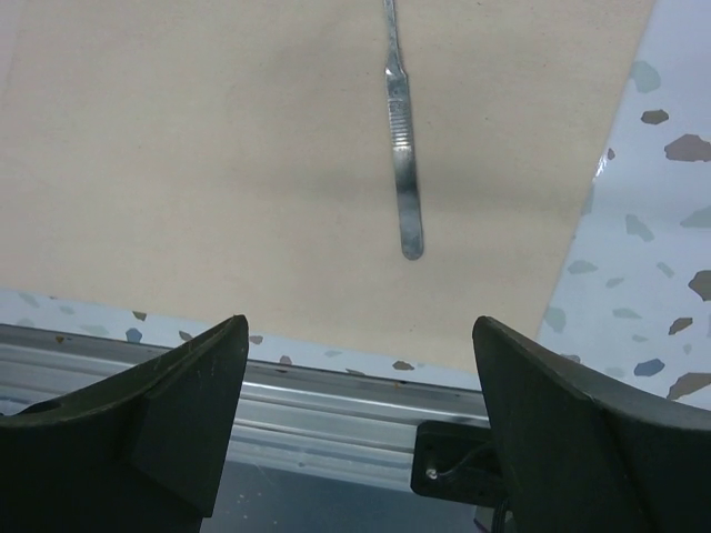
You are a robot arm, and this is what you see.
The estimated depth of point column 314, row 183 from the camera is 224 mm.
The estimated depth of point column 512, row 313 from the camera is 243 mm.
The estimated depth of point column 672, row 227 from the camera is 206 mm.
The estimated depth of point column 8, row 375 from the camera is 354 mm.
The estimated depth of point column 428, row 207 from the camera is 221 mm.
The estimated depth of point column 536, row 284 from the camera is 232 mm.
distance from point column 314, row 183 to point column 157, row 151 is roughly 87 mm
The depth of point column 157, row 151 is 230 mm.
